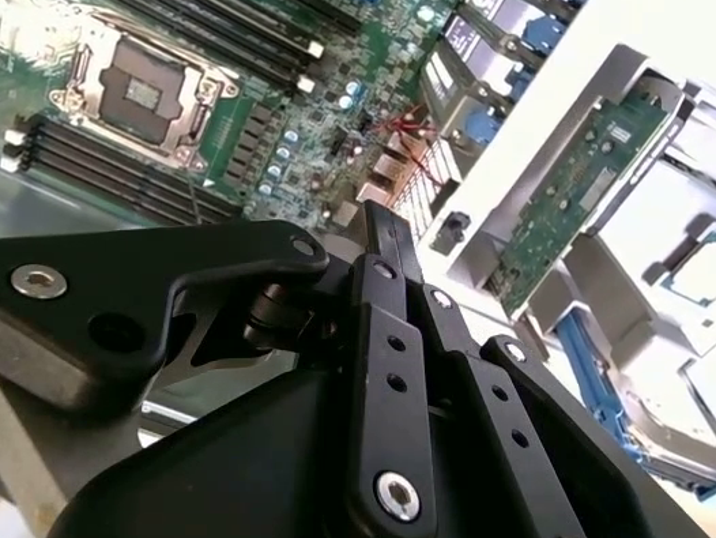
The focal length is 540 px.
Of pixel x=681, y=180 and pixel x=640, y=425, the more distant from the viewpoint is pixel x=681, y=180.
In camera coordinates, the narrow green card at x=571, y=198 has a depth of 32.6 cm.
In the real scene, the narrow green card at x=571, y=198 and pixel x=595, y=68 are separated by 16.2 cm, point to point.
